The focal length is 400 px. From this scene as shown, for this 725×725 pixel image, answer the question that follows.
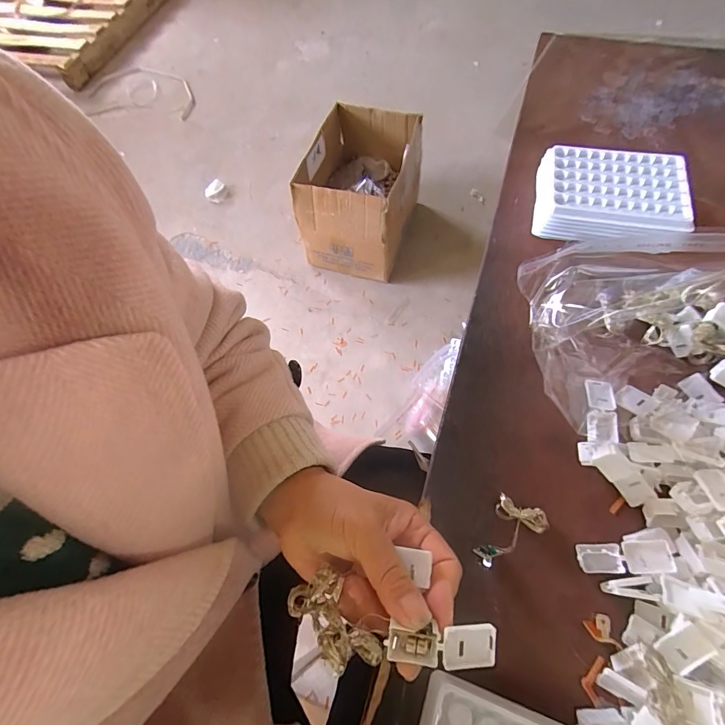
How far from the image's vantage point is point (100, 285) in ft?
0.639

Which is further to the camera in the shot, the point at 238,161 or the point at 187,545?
the point at 238,161

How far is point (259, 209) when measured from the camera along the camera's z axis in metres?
1.443

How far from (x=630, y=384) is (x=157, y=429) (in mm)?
347

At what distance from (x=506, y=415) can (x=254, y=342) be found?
0.740 feet

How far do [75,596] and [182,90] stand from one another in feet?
7.092

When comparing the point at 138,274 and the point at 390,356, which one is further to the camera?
the point at 390,356

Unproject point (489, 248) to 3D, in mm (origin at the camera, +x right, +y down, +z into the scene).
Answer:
(128, -115, 402)

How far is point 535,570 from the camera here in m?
0.279

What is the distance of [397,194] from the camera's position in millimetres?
1083

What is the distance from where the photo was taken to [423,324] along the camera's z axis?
3.884 feet

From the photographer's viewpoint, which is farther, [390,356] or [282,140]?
[282,140]

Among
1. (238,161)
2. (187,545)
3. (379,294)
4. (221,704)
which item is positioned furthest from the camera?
(238,161)

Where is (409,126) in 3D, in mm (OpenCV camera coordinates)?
(134, -681, 1149)

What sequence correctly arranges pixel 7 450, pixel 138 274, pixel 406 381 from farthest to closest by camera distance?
pixel 406 381 → pixel 138 274 → pixel 7 450

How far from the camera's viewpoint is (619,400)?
324mm

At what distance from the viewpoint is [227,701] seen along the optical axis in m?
0.309

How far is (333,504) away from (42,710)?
0.147 meters

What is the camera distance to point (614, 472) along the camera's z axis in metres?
0.283

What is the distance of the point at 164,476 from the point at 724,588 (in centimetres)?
34.6

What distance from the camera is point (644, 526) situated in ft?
0.940

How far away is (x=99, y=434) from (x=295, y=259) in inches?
47.74

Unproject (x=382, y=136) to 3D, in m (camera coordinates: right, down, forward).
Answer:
(0.062, -0.686, 1.210)
